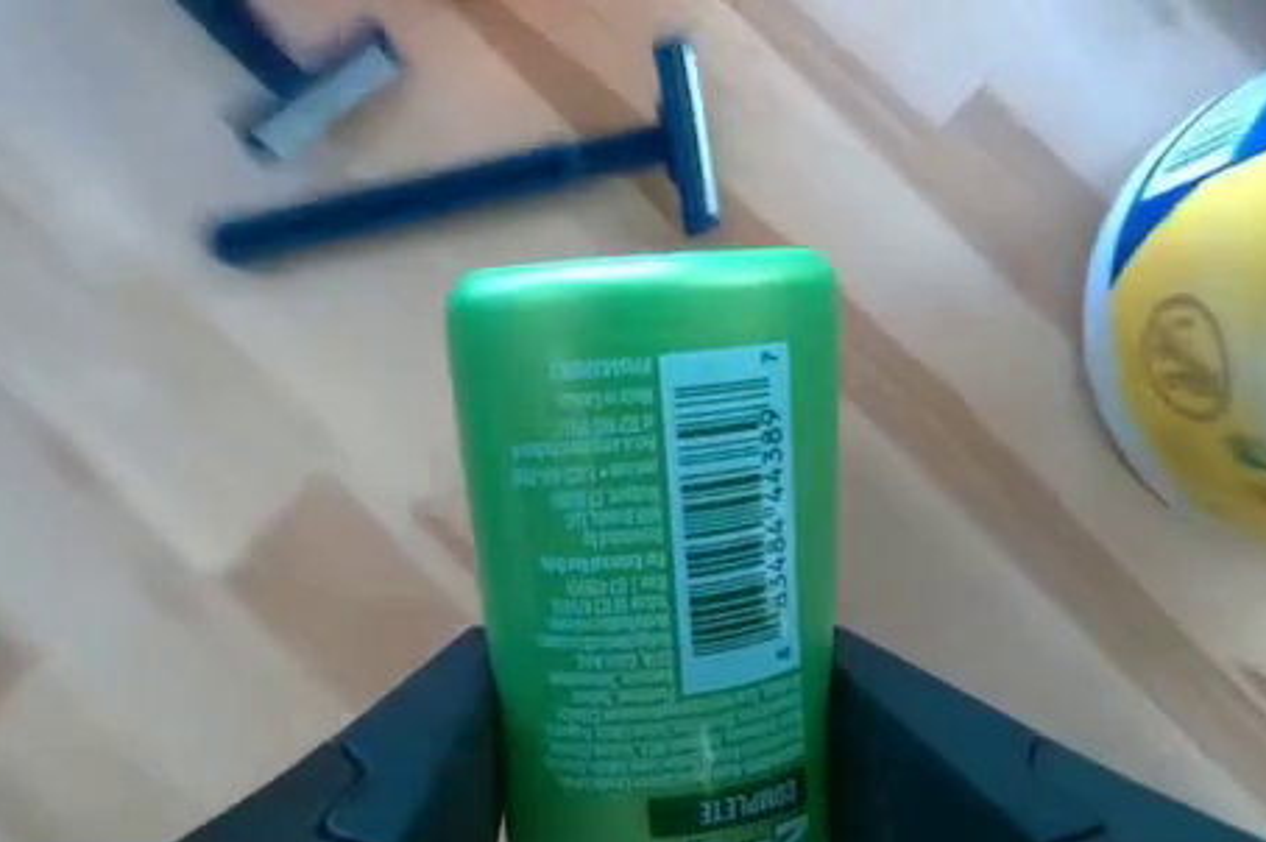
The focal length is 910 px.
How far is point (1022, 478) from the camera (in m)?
0.210
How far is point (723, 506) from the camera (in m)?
0.080
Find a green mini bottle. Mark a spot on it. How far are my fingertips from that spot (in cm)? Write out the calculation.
Where the fingertips would meet: at (669, 655), depth ≈ 10.9 cm
Green mini bottle: at (665, 603), depth ≈ 8.0 cm
Ahead = object depth - fingertip depth = 8.0 - 10.9 = -2.9 cm
Right of the fingertips ≈ -0.3 cm
Down from the fingertips ≈ -0.9 cm
Distance = sqrt(ahead^2 + right^2 + down^2) = sqrt((-2.9)^2 + (-0.3)^2 + (-0.9)^2) = 3.1 cm
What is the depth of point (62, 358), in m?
0.212
